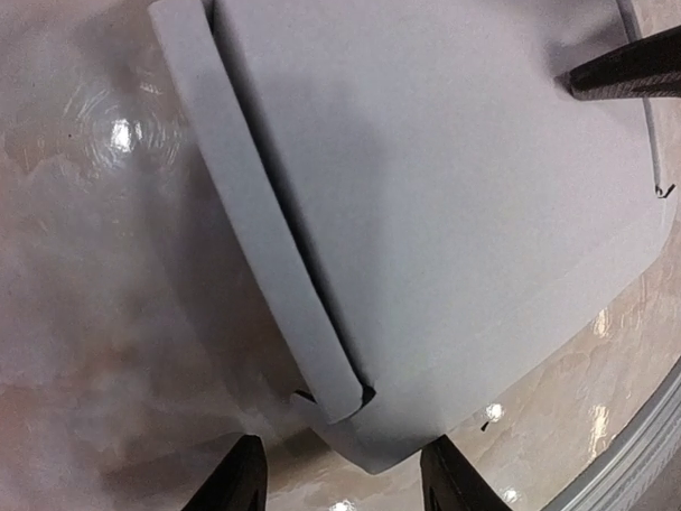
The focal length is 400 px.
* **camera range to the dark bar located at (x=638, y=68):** 5.6 cm
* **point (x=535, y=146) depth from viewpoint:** 7.8 cm
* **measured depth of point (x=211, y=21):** 5.4 cm
